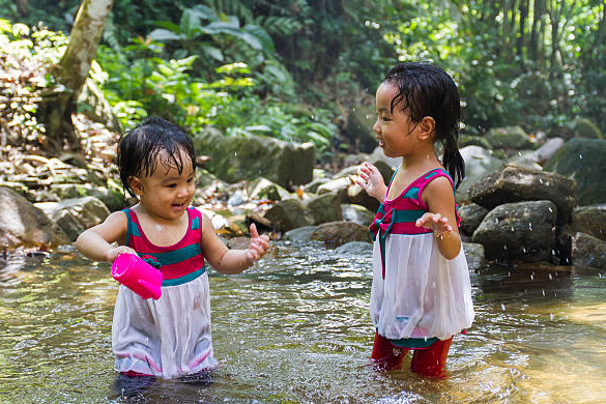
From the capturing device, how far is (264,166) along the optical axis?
10626 mm

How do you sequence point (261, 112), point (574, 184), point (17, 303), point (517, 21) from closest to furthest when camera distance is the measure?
point (17, 303) < point (574, 184) < point (261, 112) < point (517, 21)

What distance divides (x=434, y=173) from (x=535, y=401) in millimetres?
936

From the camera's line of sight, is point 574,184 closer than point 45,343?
No

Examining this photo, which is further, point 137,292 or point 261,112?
point 261,112

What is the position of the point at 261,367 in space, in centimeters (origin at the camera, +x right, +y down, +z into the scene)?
(-19, 74, 295)

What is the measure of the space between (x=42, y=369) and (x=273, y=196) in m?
6.44

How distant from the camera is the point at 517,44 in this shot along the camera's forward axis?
18471 millimetres

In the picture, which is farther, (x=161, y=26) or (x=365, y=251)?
(x=161, y=26)

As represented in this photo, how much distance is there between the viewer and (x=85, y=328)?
12.2 ft

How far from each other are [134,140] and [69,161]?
6.54 metres

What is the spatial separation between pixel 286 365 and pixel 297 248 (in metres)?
3.85

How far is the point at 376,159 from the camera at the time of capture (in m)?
10.1

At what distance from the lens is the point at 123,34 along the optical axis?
1463 centimetres

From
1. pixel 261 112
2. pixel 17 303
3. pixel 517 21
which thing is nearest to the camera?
pixel 17 303

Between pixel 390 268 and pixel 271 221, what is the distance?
5261 millimetres

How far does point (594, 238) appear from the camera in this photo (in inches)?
224

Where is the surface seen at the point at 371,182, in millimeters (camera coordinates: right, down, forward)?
(317, -89, 3058)

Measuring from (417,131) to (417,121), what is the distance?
0.12 ft

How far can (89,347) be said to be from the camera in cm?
332

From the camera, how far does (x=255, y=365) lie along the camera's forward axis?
117 inches

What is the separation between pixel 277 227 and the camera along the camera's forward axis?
7859mm

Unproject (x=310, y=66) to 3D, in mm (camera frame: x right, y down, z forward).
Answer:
(194, -3612, 17615)
